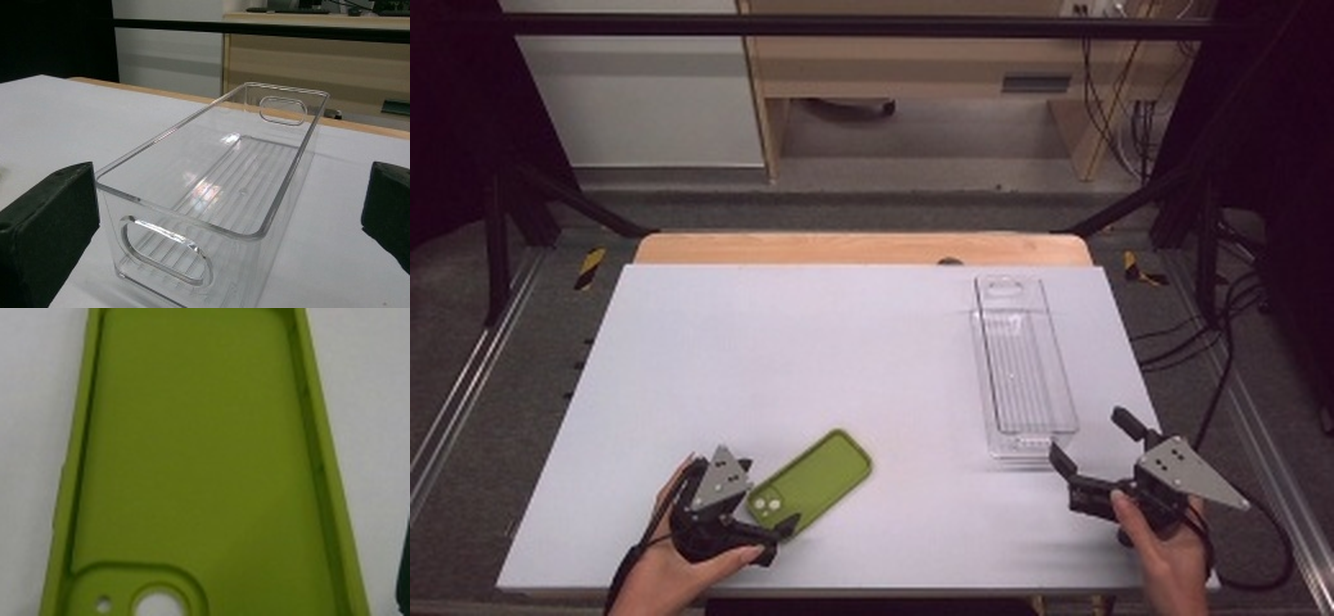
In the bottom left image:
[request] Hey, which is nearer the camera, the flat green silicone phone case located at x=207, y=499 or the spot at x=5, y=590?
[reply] the spot at x=5, y=590
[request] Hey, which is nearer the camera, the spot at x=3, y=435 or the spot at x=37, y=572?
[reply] the spot at x=37, y=572
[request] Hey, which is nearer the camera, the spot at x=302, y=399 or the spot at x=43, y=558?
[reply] the spot at x=43, y=558
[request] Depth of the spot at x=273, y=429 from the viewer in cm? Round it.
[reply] 16 centimetres
